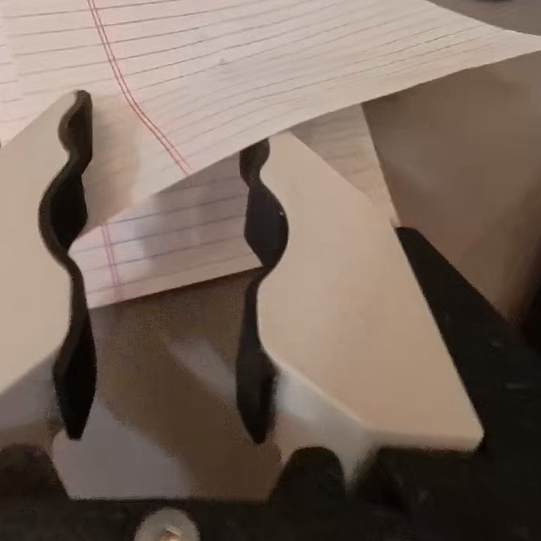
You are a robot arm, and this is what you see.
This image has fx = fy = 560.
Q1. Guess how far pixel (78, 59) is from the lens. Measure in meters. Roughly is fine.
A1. 0.17 meters

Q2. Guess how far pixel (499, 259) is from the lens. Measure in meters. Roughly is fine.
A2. 0.23 meters

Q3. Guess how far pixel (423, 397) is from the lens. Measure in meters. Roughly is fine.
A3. 0.08 meters

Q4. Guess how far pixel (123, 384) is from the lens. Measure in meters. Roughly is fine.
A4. 0.17 meters

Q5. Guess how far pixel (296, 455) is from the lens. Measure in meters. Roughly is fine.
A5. 0.07 meters

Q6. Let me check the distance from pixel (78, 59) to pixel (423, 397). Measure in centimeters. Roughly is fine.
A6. 15 centimeters

